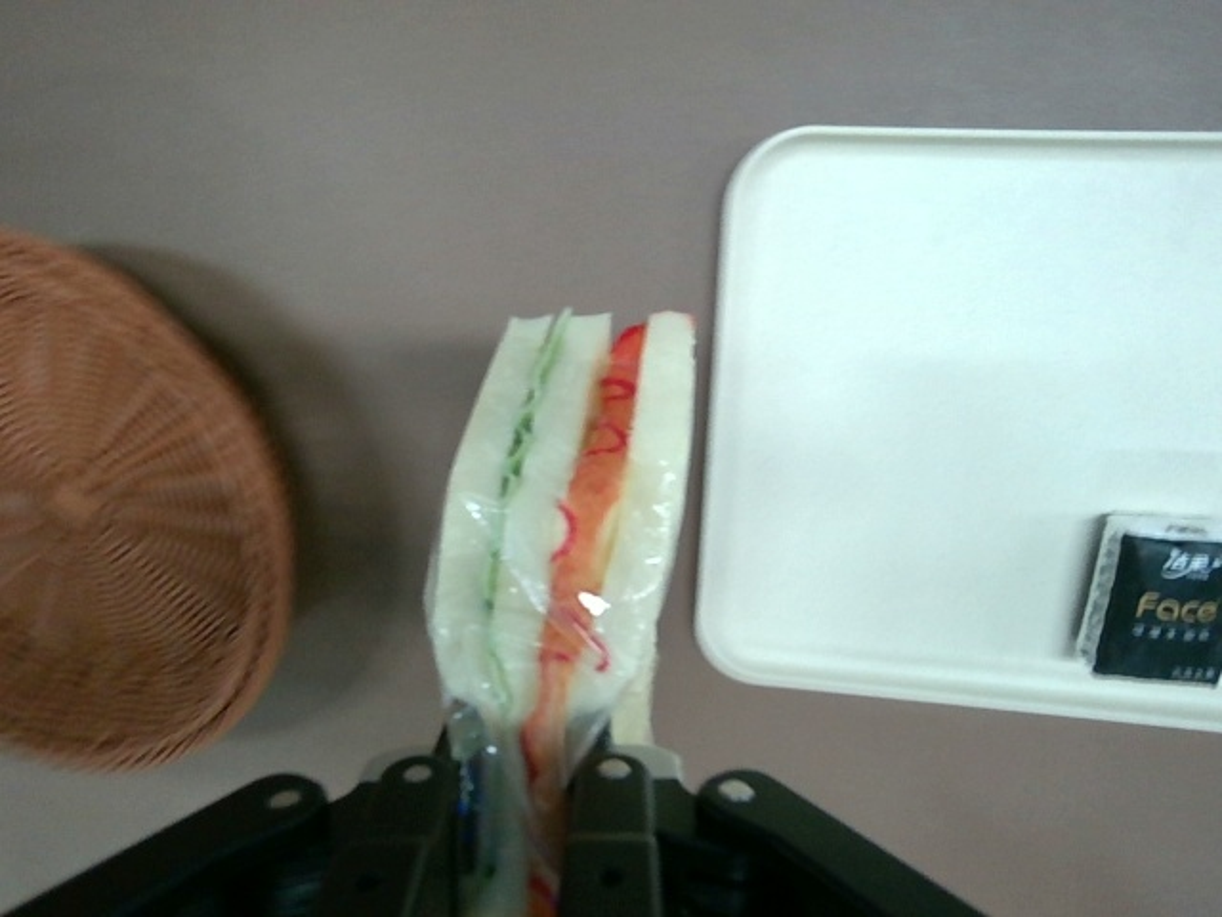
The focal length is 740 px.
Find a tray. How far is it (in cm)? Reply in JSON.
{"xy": [969, 342], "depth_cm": 33.4}
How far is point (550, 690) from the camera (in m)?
0.127
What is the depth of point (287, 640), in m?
0.438
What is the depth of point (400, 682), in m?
0.435
